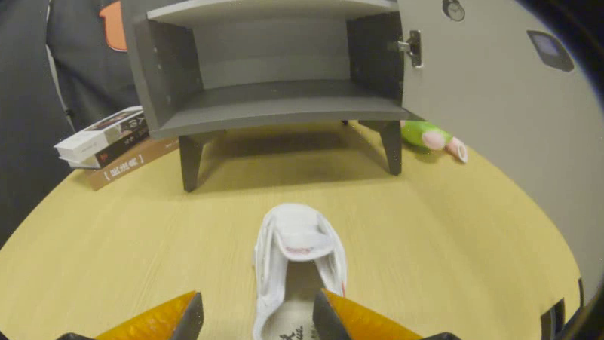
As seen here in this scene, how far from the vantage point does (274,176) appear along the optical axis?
0.401 meters

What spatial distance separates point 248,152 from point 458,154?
453 millimetres

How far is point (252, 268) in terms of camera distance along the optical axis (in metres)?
0.223

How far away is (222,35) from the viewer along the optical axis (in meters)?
0.435

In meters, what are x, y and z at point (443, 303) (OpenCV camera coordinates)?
(0.147, 0.135, 0.176)

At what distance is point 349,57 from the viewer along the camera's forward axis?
0.499 metres

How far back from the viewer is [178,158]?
47.9cm

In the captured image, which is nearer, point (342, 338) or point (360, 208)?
point (342, 338)

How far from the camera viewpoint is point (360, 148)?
0.507 m

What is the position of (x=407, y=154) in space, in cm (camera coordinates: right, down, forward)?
(22.1, -4.3, 48.4)

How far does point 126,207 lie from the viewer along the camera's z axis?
0.320 metres

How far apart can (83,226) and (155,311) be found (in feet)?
1.070

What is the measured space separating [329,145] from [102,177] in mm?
480

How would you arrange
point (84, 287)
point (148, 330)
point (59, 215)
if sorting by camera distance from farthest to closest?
point (59, 215)
point (84, 287)
point (148, 330)

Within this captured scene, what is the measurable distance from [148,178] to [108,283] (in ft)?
0.894

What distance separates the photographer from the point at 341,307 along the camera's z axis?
115mm

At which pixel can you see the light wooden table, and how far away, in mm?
(105, 250), 227 mm
